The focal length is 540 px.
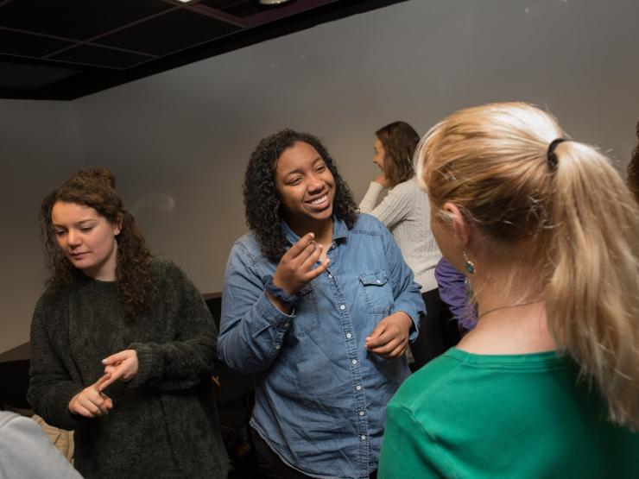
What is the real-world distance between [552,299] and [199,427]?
3.74 ft

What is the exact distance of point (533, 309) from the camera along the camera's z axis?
68cm

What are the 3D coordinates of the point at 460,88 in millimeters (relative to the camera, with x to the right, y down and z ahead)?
(929, -995, 3574)

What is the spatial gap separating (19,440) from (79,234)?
84 centimetres

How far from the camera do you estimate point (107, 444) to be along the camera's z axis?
140 centimetres

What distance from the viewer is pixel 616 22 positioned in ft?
10.1

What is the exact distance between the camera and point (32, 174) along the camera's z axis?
194 inches

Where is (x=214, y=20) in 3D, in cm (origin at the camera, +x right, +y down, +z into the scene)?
(-71, -148, 365)

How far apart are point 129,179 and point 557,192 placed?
5.04m

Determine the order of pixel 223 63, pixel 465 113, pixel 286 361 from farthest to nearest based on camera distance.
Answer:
pixel 223 63 > pixel 286 361 > pixel 465 113

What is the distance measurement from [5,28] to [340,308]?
2.95 meters

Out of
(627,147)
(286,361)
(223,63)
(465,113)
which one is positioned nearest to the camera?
(465,113)

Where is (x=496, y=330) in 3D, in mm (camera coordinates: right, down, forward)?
(221, 113, 675)

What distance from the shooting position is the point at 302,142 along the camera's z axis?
142 centimetres

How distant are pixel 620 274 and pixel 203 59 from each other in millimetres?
4418

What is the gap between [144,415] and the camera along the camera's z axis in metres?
1.43

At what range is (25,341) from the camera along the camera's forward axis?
15.5ft

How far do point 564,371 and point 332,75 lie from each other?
3656mm

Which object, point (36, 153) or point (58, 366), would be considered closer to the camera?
point (58, 366)

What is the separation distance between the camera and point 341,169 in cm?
412

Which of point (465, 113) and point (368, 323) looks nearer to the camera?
point (465, 113)

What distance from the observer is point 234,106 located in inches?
179

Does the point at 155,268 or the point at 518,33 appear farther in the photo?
the point at 518,33
